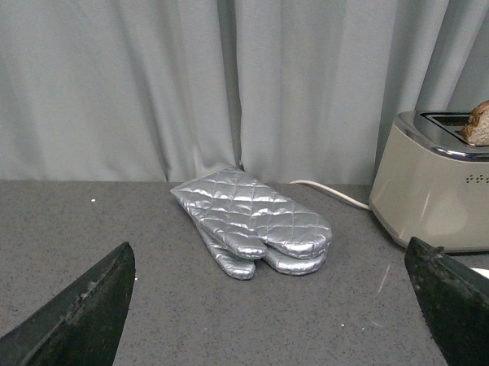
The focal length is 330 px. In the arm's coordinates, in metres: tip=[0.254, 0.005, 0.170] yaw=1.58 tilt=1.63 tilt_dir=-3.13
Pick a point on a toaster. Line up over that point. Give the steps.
Toaster: at (434, 193)
Where the gripper would land: below the image
Gap right in the image ≈ 0.265 m
Gap up in the image ≈ 0.308 m
Image right, in the arm's axes = (cos(yaw), sin(yaw)) = (cos(1.58), sin(1.58)) = (-0.009, 1.000)
Image up, in the arm's axes = (-sin(yaw), cos(yaw)) = (-1.000, -0.009)
Move = gap right × image right + gap up × image up = 0.265 × (-0.009, 1.000) + 0.308 × (-1.000, -0.009) = (-0.310, 0.262) m
Goal = tip + move = (0.254, 0.005) + (-0.310, 0.262) = (-0.056, 0.267) m
Length of the move = √((-0.310)² + 0.262²) = 0.406 m
Lined up to begin with (within 0.02 m)? 0.406 ≥ 0.02, so no
